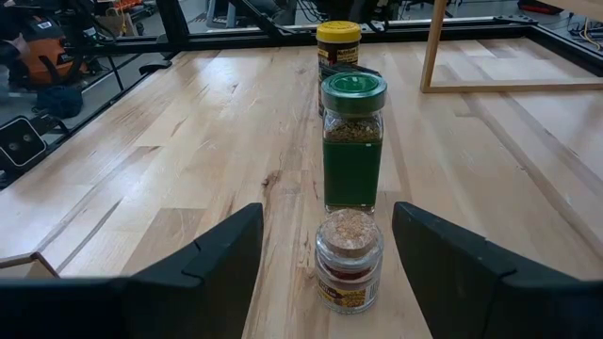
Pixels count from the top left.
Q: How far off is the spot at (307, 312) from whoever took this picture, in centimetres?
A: roughly 19.6 centimetres
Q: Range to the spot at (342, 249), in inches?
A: roughly 6.4 inches
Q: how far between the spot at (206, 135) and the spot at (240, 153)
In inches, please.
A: roughly 2.7 inches
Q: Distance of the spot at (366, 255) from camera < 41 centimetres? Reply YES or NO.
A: YES
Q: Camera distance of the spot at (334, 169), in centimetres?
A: roughly 23.2 centimetres
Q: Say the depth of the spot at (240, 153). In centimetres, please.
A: roughly 34.9 centimetres
